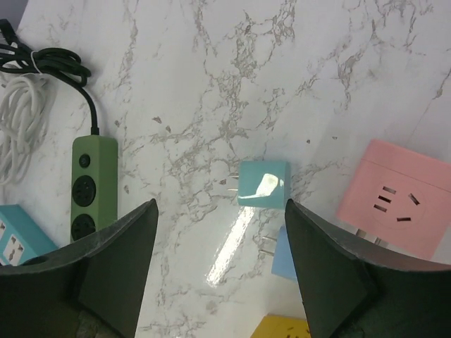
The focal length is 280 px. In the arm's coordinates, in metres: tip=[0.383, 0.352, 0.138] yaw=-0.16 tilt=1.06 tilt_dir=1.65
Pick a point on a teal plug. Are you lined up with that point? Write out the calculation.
Teal plug: pixel (263, 179)
Going straight down, the gripper lands at: (265, 208)
Offset right in the picture ≈ 0.000 m
Offset up in the picture ≈ 0.024 m
Picture right, in the arm's axes = (cos(yaw), sin(yaw)) = (cos(-0.16), sin(-0.16)) = (0.987, -0.159)
Picture up, in the arm's axes = (-sin(yaw), cos(yaw)) = (0.159, 0.987)
Move = offset right · picture right + offset up · picture up = 0.000 · (0.987, -0.159) + 0.024 · (0.159, 0.987) = (0.004, 0.024) m
Goal = tip + move = (0.383, 0.352) + (0.004, 0.024) = (0.387, 0.376) m
Distance to move = √(0.004² + 0.024²) = 0.024 m
Lined up (within 0.02 m)? 0.024 ≥ 0.02, so no
